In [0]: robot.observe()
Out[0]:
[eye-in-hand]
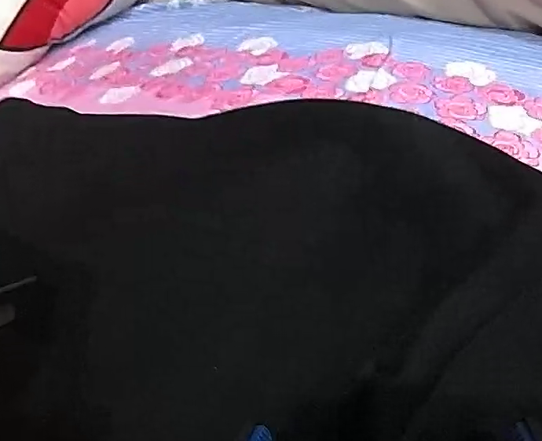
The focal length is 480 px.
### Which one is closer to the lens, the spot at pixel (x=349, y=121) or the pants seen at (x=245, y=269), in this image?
That's the pants seen at (x=245, y=269).

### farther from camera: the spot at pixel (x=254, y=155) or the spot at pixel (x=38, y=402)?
The spot at pixel (x=254, y=155) is further.

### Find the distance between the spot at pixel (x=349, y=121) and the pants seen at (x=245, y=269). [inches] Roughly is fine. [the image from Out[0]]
Approximately 4 inches.

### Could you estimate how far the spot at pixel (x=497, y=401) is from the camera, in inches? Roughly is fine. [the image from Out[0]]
Looks like 5 inches.

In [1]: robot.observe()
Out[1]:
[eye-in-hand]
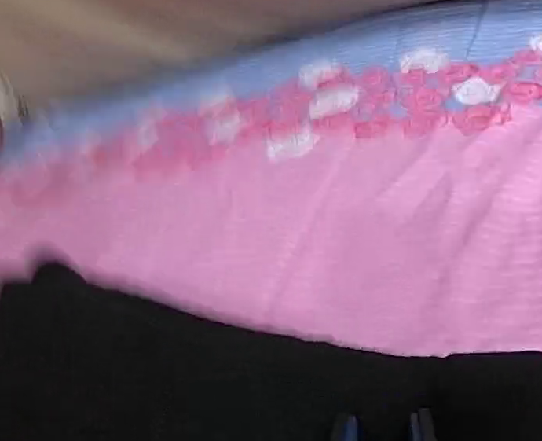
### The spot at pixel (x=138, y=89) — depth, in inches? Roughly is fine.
That's 22 inches.

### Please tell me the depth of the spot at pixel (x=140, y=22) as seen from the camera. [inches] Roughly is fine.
21 inches or so.

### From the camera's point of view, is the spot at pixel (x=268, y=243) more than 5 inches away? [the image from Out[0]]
yes

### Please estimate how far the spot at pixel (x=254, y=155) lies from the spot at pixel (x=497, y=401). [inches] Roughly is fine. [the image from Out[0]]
They're about 6 inches apart.

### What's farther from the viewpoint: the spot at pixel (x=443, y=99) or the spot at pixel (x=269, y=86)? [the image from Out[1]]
The spot at pixel (x=269, y=86) is further away.

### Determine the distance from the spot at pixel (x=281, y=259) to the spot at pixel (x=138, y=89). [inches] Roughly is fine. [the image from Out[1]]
Around 16 inches.

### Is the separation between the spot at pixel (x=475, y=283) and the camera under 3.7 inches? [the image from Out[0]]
no

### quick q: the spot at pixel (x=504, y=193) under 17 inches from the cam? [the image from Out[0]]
yes

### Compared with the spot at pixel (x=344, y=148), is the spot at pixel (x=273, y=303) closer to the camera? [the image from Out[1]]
yes

